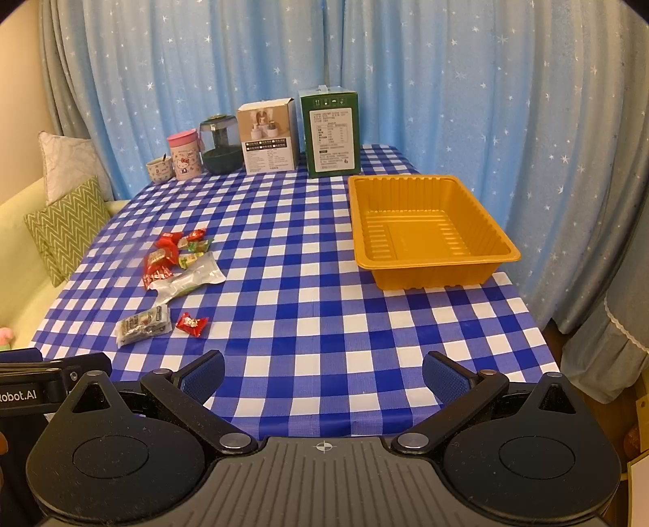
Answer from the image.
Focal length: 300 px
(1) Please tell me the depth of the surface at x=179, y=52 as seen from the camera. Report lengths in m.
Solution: 0.80 meters
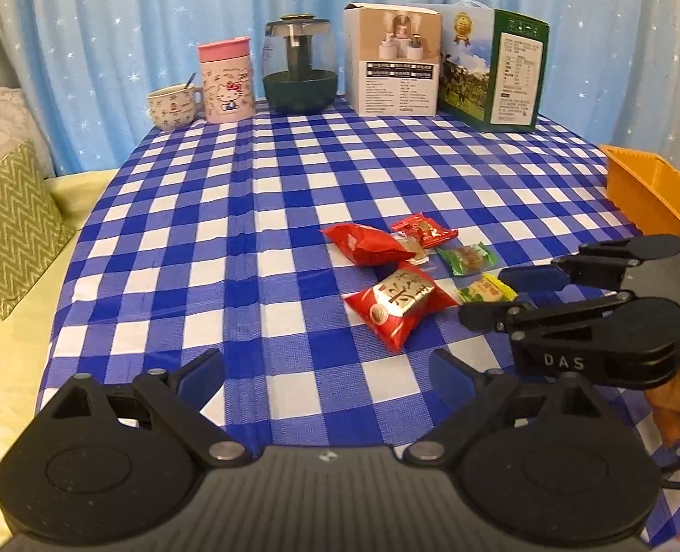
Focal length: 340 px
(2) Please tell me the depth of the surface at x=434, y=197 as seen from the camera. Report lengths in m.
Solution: 0.32 meters
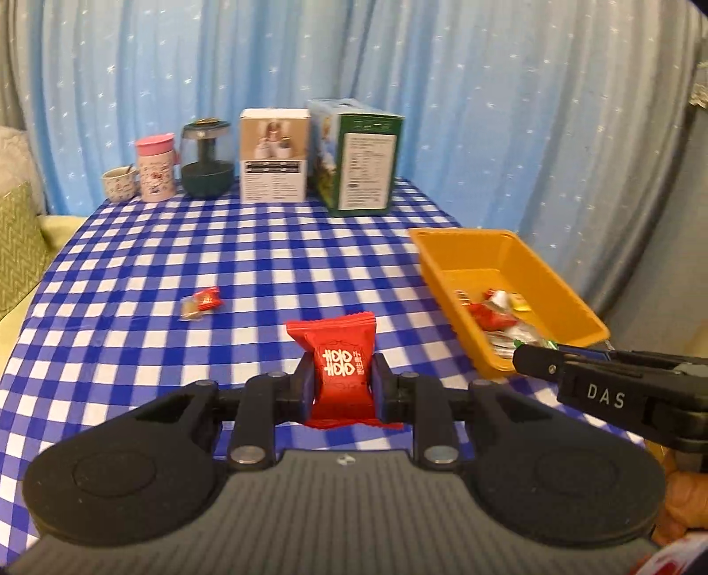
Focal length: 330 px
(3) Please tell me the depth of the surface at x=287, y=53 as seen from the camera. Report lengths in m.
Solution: 0.75 meters
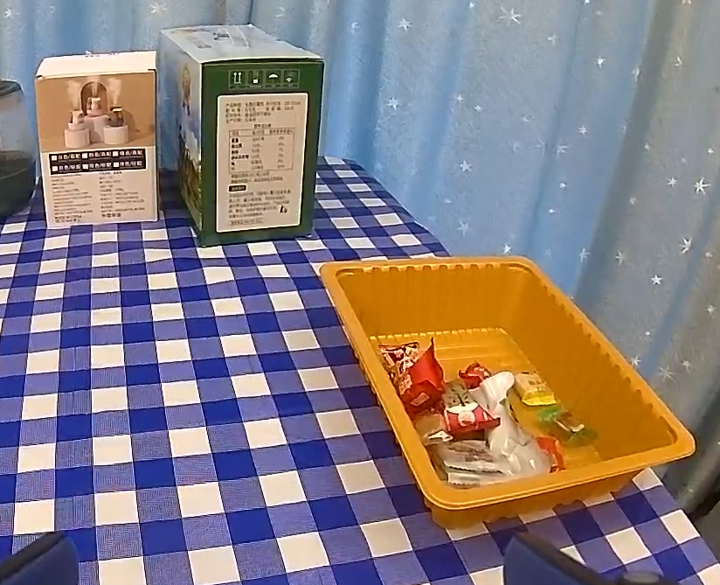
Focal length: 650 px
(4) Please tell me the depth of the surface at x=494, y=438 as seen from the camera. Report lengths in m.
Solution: 0.46 meters
